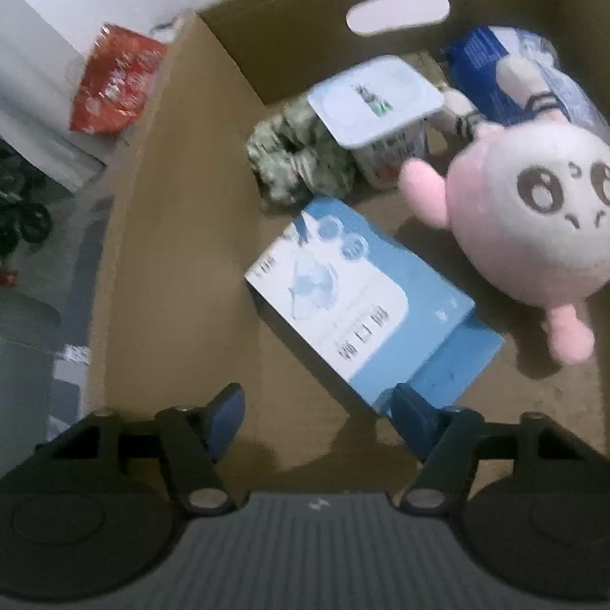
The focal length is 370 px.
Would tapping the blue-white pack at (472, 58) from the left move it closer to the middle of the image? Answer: no
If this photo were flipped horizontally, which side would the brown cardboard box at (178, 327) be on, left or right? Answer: right
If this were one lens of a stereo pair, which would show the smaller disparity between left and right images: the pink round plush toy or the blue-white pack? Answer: the blue-white pack
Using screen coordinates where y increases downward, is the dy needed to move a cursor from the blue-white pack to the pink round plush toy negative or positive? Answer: positive
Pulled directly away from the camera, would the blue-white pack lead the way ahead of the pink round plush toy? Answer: yes
